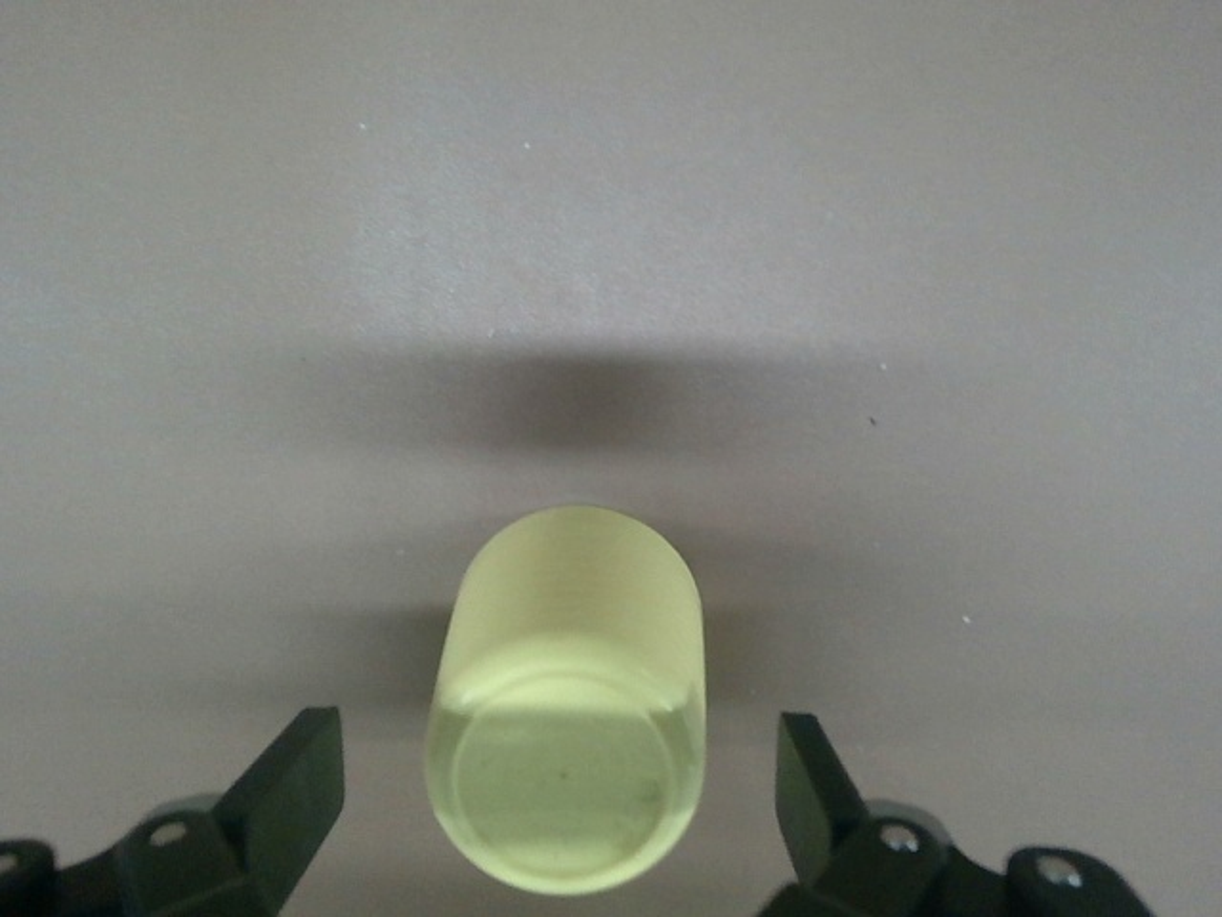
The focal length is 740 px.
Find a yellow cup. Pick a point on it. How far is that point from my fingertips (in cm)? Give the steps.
Where the fingertips would meet: pixel (567, 730), depth ~ 16.4 cm
Yellow cup: pixel (568, 717), depth ~ 14.1 cm
Forward = object depth - fingertip depth = 14.1 - 16.4 = -2.3 cm
Right of the fingertips ~ 0.2 cm
Down from the fingertips ~ -1.1 cm
Total distance = sqrt(forward**2 + right**2 + down**2) = sqrt((-2.3)**2 + 0.2**2 + (-1.1)**2) = 2.6 cm
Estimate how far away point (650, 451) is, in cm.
22.0
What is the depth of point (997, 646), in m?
0.23
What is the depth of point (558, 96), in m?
0.21
